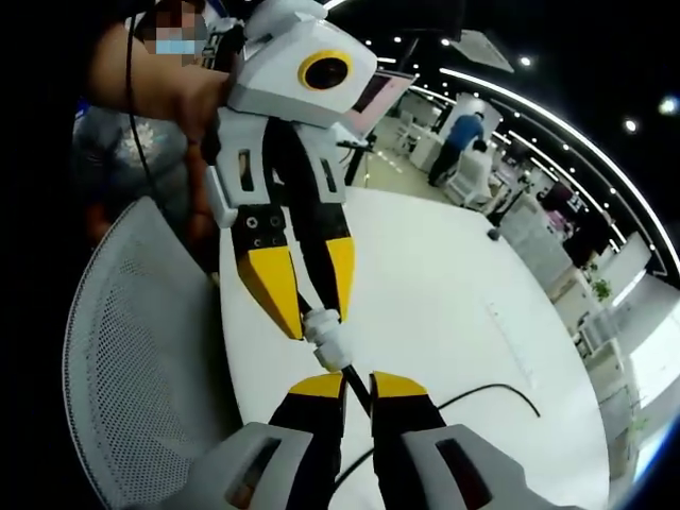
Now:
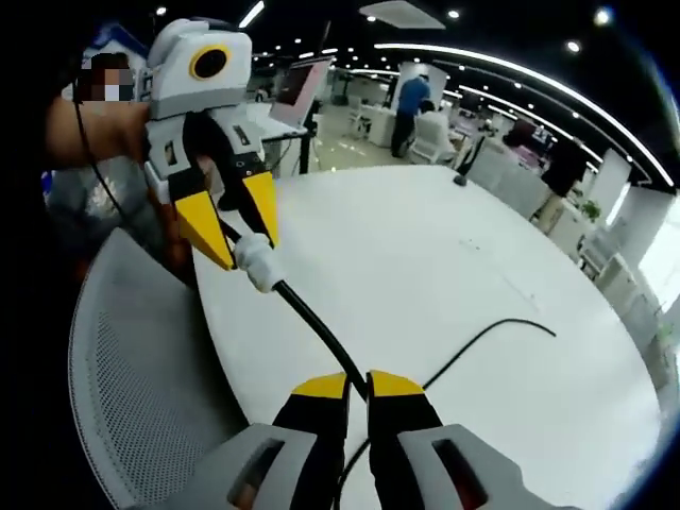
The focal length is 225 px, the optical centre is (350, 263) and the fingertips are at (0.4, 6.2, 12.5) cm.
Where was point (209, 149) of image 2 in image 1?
[287, 172]
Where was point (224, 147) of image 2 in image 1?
[308, 181]
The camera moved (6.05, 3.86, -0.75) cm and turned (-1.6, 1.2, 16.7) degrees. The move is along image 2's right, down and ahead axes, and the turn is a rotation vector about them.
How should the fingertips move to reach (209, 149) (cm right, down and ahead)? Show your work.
Match in image 1: (287, 172)
Lens distortion: too large to triangulate
Estimated depth ~ 14.3 cm
Right of the camera ~ -11.7 cm
Down from the camera ~ -9.6 cm
From the fingertips = (right, down, depth) - fingertips = (-11.7, -9.6, 14.3) - (0.4, 6.2, 12.5) = (-12.1, -15.8, 1.8) cm
Between the fingers? no
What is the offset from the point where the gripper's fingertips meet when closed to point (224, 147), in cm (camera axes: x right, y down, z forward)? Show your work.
Match in image 1: (308, 181)
Lens distortion: too large to triangulate
Estimated depth ~ 13.6 cm
Right of the camera ~ -9.6 cm
Down from the camera ~ -8.9 cm
From the fingertips = (right, down, depth) - fingertips = (-9.6, -8.9, 13.6) - (0.4, 6.2, 12.5) = (-10.0, -15.1, 1.1) cm
Between the fingers? no
